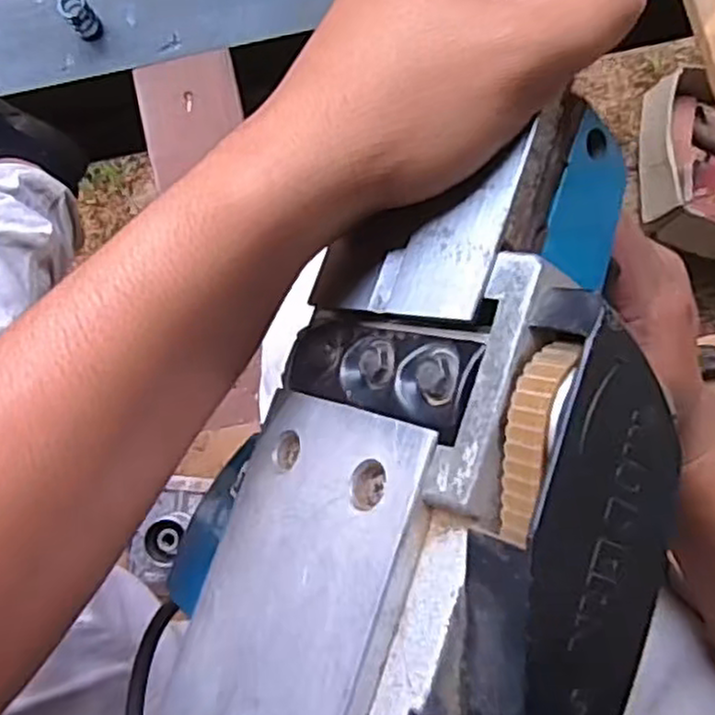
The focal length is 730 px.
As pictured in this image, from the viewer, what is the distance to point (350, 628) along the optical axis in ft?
0.617

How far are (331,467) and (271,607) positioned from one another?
4.2 cm

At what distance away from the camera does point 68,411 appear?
194mm

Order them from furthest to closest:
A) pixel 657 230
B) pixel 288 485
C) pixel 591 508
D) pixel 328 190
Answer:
pixel 657 230, pixel 288 485, pixel 328 190, pixel 591 508

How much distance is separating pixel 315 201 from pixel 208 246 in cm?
3.2

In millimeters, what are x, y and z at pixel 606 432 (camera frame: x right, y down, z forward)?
(57, 17, 177)

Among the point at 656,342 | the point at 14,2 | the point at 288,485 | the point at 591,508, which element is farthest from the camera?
the point at 14,2

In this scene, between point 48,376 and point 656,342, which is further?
point 656,342

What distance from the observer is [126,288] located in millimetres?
193

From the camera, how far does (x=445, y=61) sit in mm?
184

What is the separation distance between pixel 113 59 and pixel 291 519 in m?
0.569

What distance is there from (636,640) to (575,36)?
0.150 m

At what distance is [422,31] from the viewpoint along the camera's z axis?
18.6cm

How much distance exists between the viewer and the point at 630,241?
27.4 cm

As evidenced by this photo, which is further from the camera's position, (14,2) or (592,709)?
(14,2)

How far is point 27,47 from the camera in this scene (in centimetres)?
62.5

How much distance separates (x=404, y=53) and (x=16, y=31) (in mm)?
589

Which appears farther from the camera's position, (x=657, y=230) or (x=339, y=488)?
(x=657, y=230)

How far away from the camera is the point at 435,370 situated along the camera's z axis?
19.9cm

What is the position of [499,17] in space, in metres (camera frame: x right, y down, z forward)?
(0.036, -0.087, 0.183)

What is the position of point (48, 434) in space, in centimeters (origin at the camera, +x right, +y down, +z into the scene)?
(-8.4, 2.1, 19.3)

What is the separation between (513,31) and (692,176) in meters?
1.430

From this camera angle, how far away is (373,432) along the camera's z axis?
204 mm
